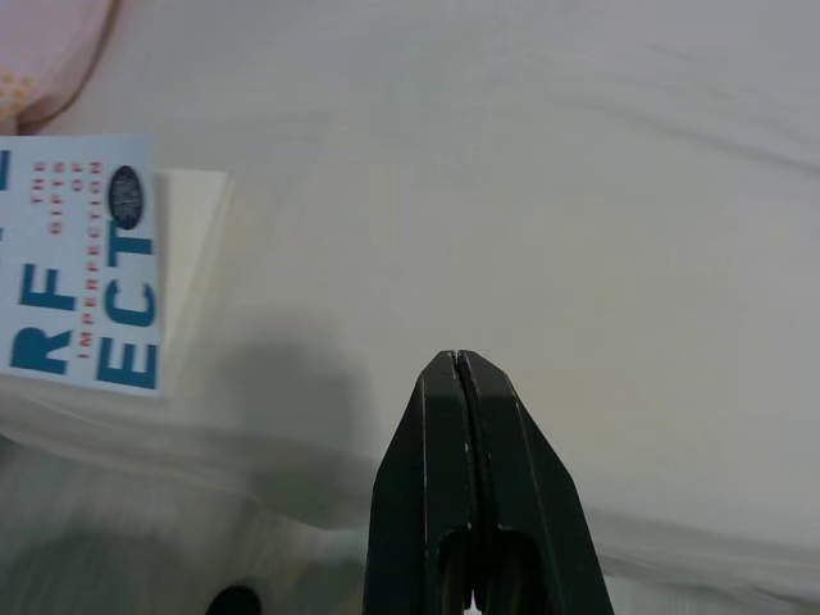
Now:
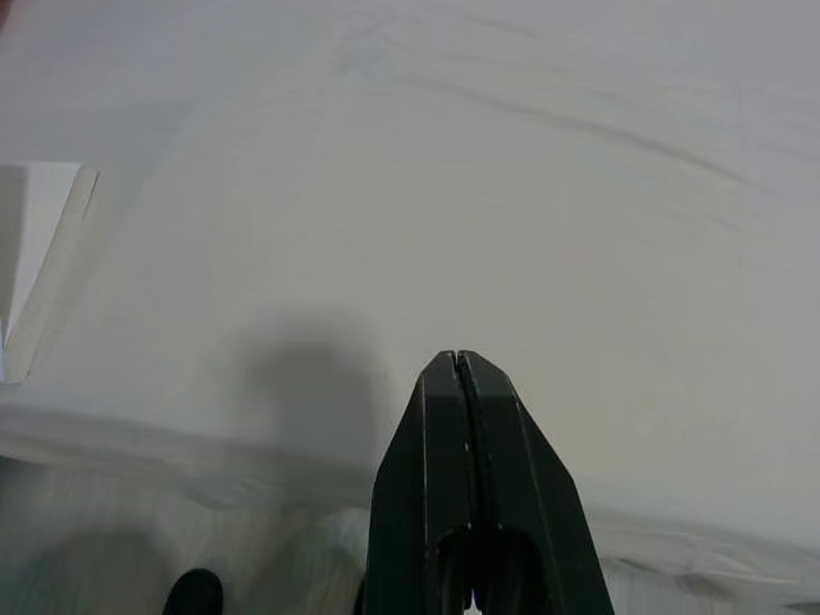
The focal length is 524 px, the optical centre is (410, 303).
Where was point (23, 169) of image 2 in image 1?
[166, 178]
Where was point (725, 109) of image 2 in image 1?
out of view
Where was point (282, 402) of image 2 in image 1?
hidden
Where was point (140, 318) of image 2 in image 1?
[302, 336]
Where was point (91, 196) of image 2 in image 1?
[238, 210]
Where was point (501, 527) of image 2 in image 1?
on the gripper
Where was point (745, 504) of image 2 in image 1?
out of view
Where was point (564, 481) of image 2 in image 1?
on the gripper
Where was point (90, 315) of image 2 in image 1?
[248, 331]
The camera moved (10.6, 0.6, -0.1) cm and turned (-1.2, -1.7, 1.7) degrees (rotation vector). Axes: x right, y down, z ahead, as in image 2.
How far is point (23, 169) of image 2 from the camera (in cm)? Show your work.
Same point in image 1: (166, 178)
Lens distortion: small
Without the rotation = (166, 178) rotated by (1.2, 1.7, -1.7) degrees = (180, 175)
Parallax in x = 180 - 23 = 157 px
Pixels from centre = 180 - 410 = -230 px
Depth = (focal length · move right - pixels from centre · move ahead) / parallax = (524 · 10.6 - (-230) · (-0.1)) / 157 = (5554.4 - 23) / 157 = 5531.4 / 157 = 35.2 cm
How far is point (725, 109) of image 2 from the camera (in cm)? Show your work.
Same point in image 1: out of view, so can't triangulate
Estimated depth ≈ 31.2 cm
